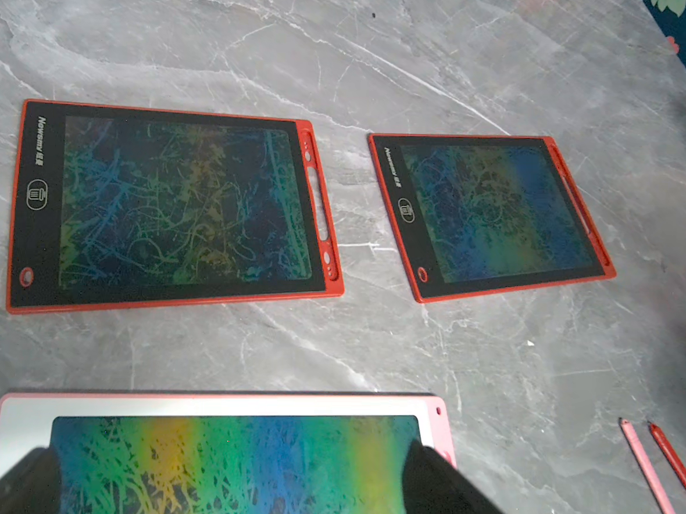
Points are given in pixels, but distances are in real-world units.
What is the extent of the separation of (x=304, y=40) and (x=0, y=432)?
1.223ft

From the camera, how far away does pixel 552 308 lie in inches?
15.25

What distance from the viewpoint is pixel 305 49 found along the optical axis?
1.202ft

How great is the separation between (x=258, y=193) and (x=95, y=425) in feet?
0.588

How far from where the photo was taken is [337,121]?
13.93 inches

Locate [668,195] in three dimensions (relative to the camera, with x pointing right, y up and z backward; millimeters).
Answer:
(345, 66, -529)

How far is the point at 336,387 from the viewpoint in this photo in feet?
0.893

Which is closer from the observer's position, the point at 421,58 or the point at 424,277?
the point at 424,277

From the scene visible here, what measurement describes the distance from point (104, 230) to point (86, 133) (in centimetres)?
7.3

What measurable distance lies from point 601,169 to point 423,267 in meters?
0.276

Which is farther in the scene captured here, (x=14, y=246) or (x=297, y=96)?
(x=297, y=96)

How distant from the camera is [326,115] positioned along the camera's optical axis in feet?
1.149

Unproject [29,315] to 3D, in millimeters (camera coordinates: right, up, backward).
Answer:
(-183, -33, -194)

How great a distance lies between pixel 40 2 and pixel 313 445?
0.373 metres

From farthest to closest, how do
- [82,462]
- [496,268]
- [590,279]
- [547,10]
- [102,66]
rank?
[547,10] > [590,279] > [496,268] > [102,66] > [82,462]

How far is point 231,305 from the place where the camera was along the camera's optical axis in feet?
0.835

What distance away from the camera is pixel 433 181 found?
0.376 metres

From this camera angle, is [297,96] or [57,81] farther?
[297,96]

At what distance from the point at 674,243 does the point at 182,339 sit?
50.9cm

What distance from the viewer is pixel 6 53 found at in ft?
0.764

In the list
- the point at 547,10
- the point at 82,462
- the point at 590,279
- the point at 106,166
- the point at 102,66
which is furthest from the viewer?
the point at 547,10

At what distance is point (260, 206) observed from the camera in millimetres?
286

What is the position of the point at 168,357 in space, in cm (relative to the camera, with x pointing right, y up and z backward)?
(-10.8, -5.9, -22.6)
